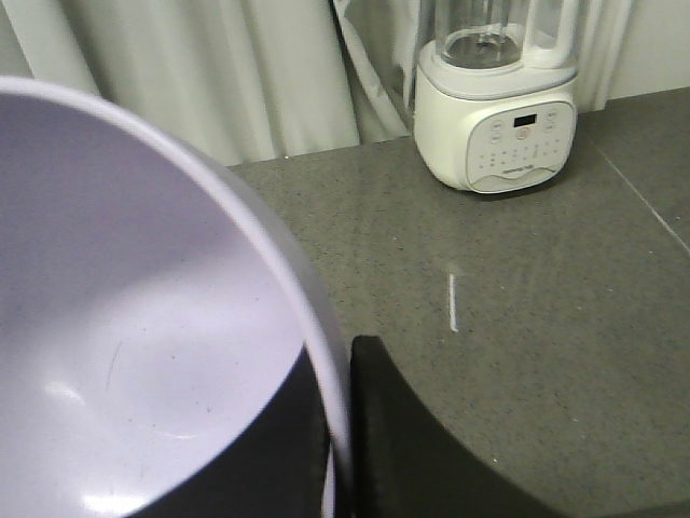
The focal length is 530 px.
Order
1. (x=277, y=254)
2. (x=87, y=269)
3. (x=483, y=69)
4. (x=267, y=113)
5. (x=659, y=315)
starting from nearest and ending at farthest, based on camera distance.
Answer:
(x=277, y=254)
(x=87, y=269)
(x=659, y=315)
(x=483, y=69)
(x=267, y=113)

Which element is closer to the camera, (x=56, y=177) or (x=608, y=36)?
(x=56, y=177)

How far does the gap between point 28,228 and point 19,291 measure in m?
0.02

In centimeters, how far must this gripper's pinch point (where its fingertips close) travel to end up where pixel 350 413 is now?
2.3

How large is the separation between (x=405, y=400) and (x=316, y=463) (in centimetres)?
2.3

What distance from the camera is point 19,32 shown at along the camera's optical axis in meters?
0.75

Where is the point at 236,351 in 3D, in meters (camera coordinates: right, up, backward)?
(-0.032, -0.032, -0.159)

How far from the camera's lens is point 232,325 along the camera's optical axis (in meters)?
0.16

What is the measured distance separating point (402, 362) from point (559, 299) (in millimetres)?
205

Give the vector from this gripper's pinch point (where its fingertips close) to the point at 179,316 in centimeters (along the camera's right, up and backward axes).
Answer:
(-5.0, 0.7, -4.3)

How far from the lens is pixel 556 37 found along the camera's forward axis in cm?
67.3

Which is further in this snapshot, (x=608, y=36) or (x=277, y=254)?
(x=608, y=36)

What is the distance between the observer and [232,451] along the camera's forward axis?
0.240 feet

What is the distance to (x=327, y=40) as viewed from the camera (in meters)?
0.81

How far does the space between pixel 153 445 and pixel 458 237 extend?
2.035 ft

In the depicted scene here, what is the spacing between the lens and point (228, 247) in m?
0.15

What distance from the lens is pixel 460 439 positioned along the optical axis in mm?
534

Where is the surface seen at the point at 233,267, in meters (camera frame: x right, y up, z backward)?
(-0.031, -0.007, -0.150)

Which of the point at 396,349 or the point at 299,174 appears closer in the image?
the point at 396,349

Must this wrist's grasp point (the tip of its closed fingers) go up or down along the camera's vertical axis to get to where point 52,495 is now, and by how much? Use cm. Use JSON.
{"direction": "down", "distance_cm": 4.3}

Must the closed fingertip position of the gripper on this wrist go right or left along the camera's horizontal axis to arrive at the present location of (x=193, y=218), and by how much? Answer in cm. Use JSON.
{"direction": "left", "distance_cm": 4.1}

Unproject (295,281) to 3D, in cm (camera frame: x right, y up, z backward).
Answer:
(-0.8, -0.7, -9.4)

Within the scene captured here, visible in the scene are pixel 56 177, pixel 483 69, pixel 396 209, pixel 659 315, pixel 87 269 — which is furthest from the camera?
pixel 396 209

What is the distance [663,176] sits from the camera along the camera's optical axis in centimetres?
78.4

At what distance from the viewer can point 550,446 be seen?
518 mm

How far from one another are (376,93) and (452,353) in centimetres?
46.3

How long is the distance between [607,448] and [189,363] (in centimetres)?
48.2
